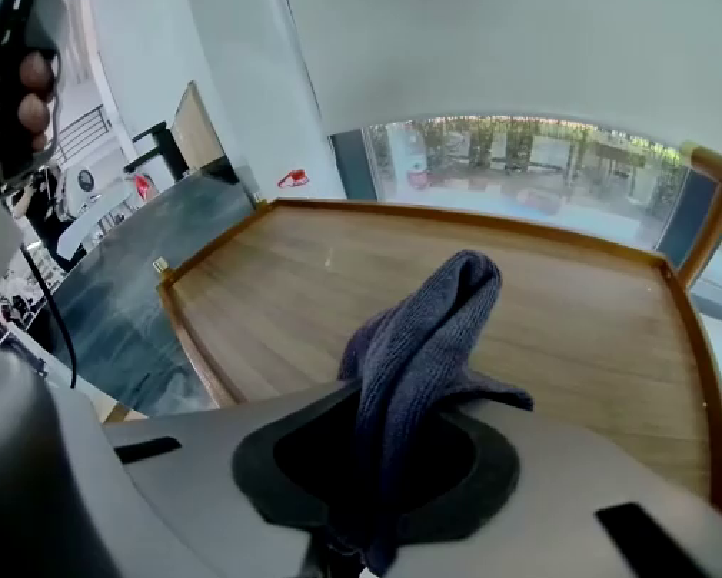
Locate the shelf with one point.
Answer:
(588, 319)

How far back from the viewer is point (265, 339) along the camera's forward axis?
0.194 m

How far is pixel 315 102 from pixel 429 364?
628 mm

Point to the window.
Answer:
[545, 156]

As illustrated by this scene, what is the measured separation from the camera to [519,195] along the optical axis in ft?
1.717

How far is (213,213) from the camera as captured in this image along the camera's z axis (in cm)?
38.7

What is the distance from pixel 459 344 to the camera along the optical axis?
79mm

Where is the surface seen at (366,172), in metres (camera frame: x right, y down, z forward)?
(0.013, -0.383, 0.652)

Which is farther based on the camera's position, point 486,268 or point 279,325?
point 279,325

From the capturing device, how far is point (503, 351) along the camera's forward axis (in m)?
0.129

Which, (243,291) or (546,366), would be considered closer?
(546,366)

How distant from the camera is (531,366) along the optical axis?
0.377ft

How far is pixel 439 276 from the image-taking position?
0.092 m

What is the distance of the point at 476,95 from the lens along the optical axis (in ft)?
0.797

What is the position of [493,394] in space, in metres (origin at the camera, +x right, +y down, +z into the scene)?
(0.057, 0.047, 0.079)

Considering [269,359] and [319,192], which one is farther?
[319,192]

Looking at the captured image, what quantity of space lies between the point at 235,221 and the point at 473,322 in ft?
1.629

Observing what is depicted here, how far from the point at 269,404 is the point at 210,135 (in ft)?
1.975

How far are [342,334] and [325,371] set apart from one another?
1.33 inches
